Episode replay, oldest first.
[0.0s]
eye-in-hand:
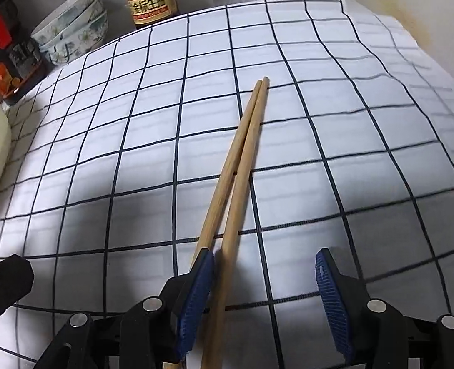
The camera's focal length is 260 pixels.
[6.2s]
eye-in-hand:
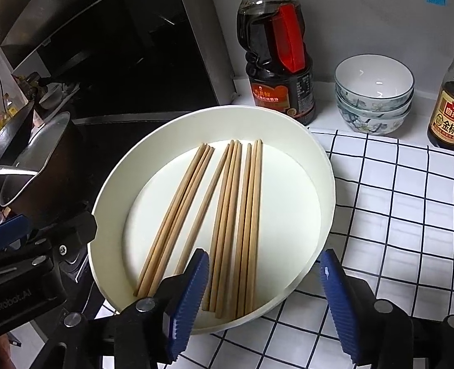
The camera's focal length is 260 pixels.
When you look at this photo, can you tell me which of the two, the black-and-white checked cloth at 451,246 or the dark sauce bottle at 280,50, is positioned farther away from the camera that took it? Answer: dark sauce bottle
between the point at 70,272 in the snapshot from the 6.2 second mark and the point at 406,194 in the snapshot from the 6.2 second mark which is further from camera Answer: point at 70,272 in the snapshot from the 6.2 second mark
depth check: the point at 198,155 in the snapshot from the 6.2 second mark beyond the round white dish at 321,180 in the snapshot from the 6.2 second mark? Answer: Yes
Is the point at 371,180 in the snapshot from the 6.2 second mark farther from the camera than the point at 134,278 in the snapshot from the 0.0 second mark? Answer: Yes
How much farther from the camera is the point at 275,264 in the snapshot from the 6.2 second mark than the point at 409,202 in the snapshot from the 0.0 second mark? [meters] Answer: 0.129
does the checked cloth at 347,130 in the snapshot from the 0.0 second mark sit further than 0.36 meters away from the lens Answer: No
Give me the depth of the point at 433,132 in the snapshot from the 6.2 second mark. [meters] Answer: 0.293
